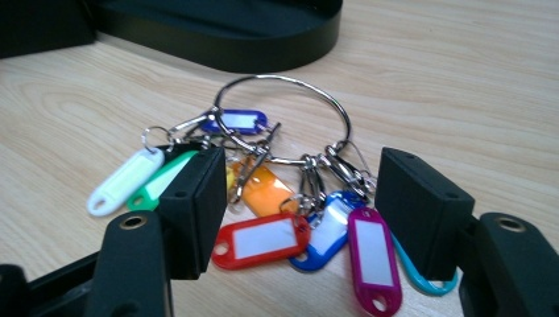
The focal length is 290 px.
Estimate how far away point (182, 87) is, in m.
0.22
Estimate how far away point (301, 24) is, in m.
0.29
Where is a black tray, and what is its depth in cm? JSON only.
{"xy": [286, 42], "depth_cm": 21.8}
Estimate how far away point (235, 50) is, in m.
0.22
